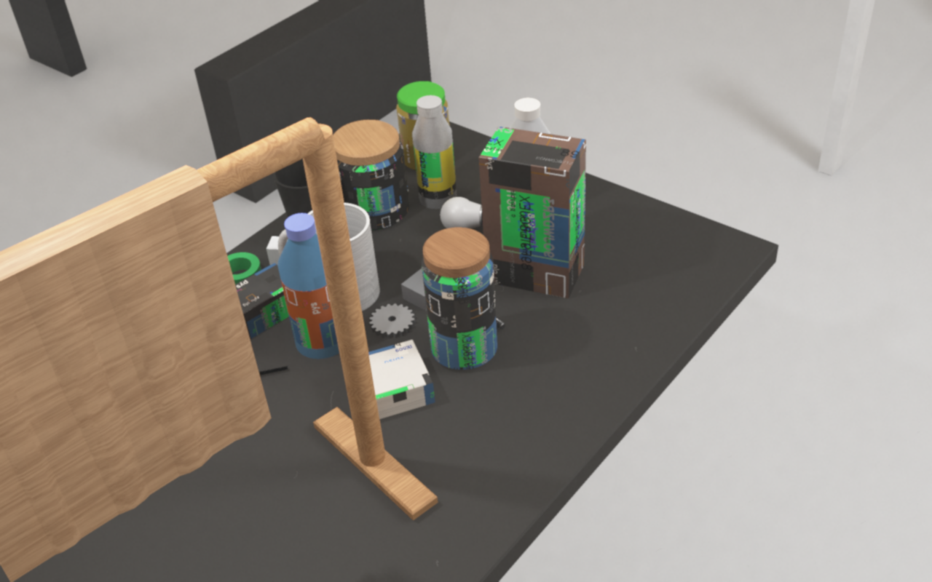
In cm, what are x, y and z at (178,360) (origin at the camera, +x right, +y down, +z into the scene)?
(-21.2, 5.1, 78.8)

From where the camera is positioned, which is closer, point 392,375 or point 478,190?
point 392,375

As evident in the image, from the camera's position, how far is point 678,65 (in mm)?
3024

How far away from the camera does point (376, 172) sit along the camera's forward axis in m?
1.27

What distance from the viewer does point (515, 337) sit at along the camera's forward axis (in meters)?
1.17

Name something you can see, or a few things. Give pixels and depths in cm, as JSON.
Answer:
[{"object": "jar", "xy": [460, 297], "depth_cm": 106.2}, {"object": "bottle", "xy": [433, 154], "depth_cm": 130.4}]

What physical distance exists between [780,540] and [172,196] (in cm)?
138.9

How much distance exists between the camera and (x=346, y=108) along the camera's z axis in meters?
2.76

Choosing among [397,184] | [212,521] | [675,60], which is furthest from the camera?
[675,60]

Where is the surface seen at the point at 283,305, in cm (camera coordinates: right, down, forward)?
(-20.6, 1.6, 120.2)

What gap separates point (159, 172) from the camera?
2.77 m

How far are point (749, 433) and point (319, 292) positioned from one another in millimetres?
1139

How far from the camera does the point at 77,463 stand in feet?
2.52

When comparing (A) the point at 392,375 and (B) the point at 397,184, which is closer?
(A) the point at 392,375

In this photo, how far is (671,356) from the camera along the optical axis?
113.3 cm

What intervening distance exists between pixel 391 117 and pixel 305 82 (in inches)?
13.89

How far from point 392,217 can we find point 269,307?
8.45 inches

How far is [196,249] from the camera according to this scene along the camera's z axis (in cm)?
75.2
